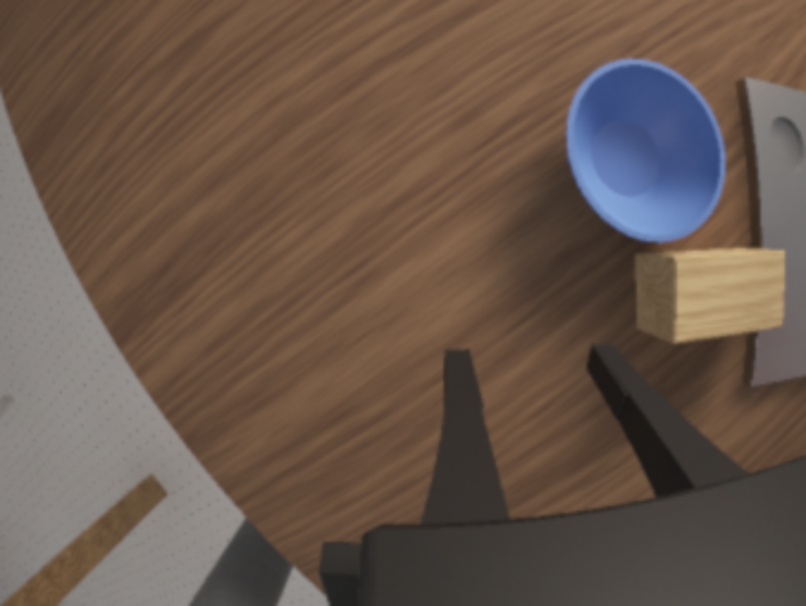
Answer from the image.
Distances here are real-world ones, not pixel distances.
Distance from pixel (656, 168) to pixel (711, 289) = 0.08 m
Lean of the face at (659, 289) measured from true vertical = 0 degrees
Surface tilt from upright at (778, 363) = 90 degrees
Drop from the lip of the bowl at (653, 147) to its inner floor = 0.03 m
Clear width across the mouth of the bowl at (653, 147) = 0.09 m
